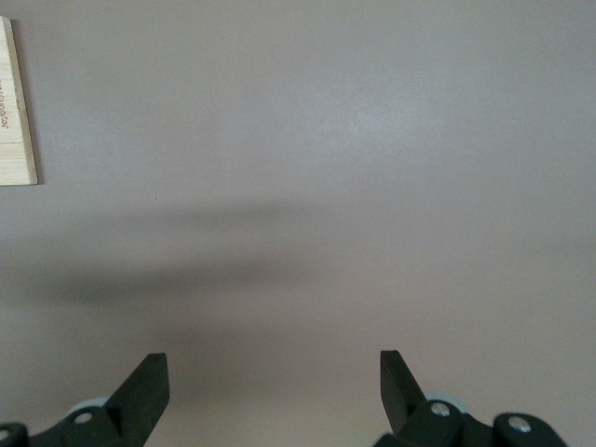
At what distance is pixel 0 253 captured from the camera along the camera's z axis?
23.18 inches

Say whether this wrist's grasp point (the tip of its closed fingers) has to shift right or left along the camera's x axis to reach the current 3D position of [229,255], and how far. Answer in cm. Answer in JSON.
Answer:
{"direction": "left", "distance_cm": 10.3}

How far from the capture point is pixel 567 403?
0.616 m

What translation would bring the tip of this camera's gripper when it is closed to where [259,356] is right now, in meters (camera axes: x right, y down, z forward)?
(-0.059, 0.164, 0.448)

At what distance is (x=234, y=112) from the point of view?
1.787 feet

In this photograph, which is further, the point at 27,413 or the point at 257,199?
the point at 27,413

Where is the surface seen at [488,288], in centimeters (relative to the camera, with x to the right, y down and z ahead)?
(30.7, 10.3, 58.4)

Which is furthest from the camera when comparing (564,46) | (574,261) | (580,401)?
(580,401)

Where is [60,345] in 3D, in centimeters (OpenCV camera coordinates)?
(-41.3, 20.9, 61.6)

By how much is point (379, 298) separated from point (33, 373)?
2.018 ft

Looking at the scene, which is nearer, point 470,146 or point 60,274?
point 470,146

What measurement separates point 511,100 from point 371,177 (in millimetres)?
236

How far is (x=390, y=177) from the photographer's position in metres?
0.557

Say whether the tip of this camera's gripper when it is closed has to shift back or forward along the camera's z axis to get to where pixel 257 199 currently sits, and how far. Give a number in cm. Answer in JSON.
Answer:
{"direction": "forward", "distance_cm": 40.3}

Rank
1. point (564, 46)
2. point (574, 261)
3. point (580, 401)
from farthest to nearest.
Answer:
point (580, 401) > point (574, 261) > point (564, 46)

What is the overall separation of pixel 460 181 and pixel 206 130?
399mm

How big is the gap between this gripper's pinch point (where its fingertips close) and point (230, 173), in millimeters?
432

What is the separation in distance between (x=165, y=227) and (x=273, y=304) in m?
0.215

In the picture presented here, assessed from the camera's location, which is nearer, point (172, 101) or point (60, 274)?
point (172, 101)

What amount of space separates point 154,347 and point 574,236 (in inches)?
28.03

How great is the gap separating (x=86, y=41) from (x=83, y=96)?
0.260ft

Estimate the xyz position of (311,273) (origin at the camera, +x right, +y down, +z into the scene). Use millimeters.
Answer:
(18, 78, 585)

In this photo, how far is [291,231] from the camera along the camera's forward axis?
1.884 feet

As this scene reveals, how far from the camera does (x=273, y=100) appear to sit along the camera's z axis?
1.773ft

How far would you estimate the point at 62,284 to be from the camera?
596 mm

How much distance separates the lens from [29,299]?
602 millimetres

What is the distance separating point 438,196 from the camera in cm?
56.0
